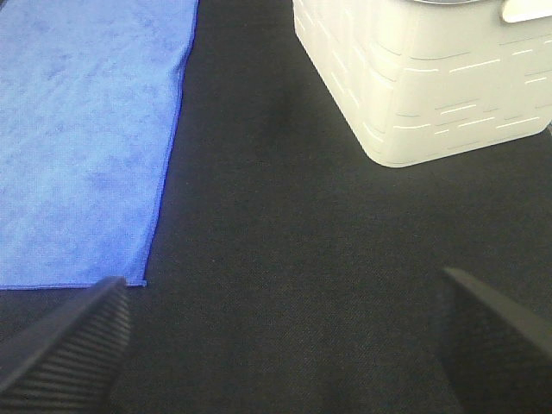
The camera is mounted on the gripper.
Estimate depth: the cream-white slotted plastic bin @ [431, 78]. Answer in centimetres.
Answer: around 34.2 centimetres
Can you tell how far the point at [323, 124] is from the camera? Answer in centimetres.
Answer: around 49.5 centimetres
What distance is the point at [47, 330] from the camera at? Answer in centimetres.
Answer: around 8.8 centimetres
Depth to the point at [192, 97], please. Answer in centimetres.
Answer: around 52.3 centimetres
